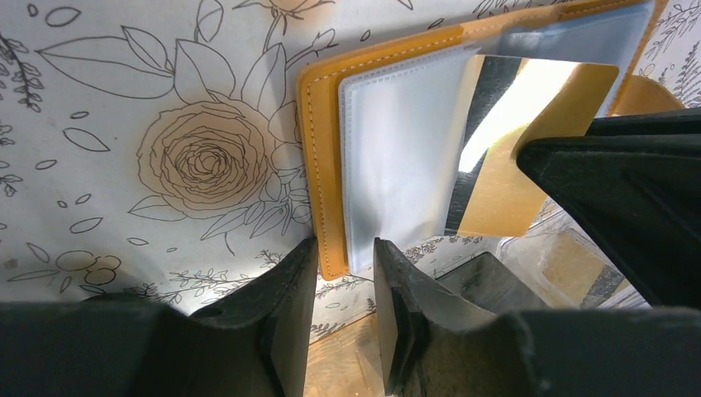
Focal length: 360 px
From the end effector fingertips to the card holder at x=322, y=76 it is 2.9 inches.
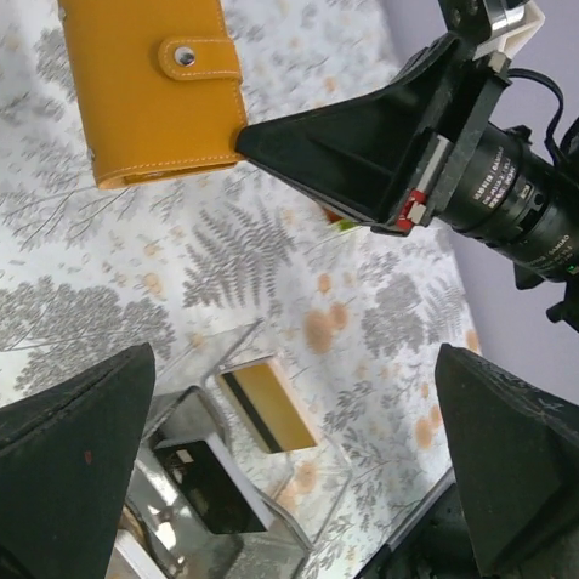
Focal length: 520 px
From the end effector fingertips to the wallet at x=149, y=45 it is 7.2 inches.
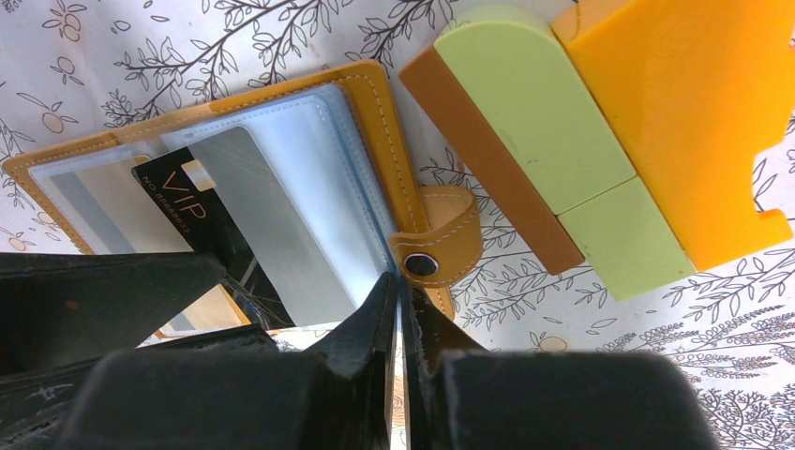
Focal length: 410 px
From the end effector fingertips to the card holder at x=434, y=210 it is 1.3 inches.
